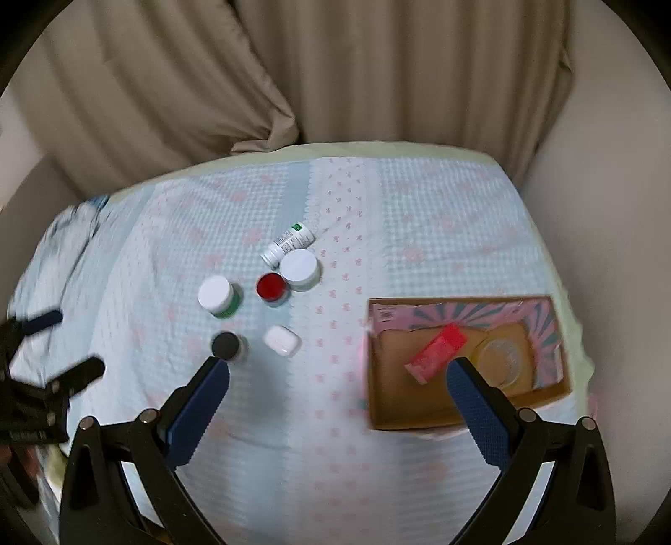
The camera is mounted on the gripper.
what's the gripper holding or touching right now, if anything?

it isn't holding anything, the jaws are open and empty.

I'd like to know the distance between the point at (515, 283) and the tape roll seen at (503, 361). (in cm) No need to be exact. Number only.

16

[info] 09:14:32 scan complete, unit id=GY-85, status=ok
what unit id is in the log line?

the unit id is GY-85.

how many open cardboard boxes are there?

there's just one.

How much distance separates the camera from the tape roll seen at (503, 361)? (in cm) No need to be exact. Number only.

35

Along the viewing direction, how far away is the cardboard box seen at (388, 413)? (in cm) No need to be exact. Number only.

34

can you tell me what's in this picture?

a robot gripper is over a bed with a pale blue patterned cover, where a few small bottles and containers lie to the left of an open cardboard box.

